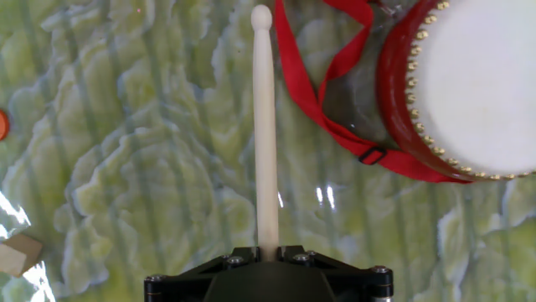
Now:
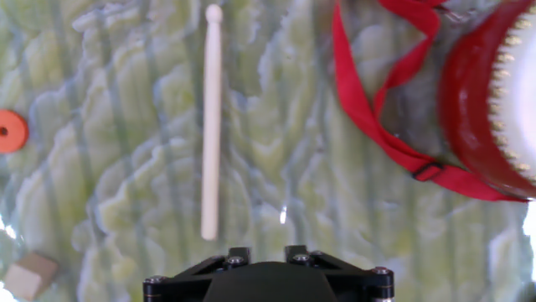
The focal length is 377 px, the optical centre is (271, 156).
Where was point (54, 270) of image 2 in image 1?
[40, 250]
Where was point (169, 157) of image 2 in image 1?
[135, 145]
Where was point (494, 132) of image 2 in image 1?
[413, 119]
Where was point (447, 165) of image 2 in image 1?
[390, 150]
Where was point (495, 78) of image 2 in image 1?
[411, 70]
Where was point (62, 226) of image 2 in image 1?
[44, 209]
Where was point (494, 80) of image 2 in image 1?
[411, 72]
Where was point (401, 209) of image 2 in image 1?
[351, 190]
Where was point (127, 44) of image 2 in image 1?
[91, 41]
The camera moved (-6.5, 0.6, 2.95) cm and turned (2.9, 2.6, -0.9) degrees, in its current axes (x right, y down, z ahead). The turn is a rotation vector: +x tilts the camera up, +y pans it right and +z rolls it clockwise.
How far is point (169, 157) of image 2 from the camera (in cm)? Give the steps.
In image 1: (135, 145)
Lens distortion: small
Without the rotation = (135, 145) rotated by (-2.9, -2.6, 0.9) degrees = (115, 162)
Disparity in x = 115 − 169 = -54 px
Pixels from centre = 115 − 271 = -156 px
Depth = (focal length × move right − pixels from centre × move ahead) ÷ disparity = (377 × (-6.5) − (-156) × 2.95) ÷ (-54) = (-2450.5 − (-460.2)) ÷ (-54) = -1990.3 ÷ (-54) = 36.9 cm
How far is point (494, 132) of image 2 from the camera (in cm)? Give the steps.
In image 1: (413, 119)
Lens distortion: small
Without the rotation = (413, 119) rotated by (-2.9, -2.6, 0.9) degrees = (394, 141)
Disparity in x = 394 − 494 = -100 px
Pixels from centre = 394 − 271 = 123 px
Depth = (focal length × move right − pixels from centre × move ahead) ÷ disparity = (377 × (-6.5) − 123 × 2.95) ÷ (-100) = (-2450.5 − 362.85) ÷ (-100) = -2813.35 ÷ (-100) = 28.1 cm
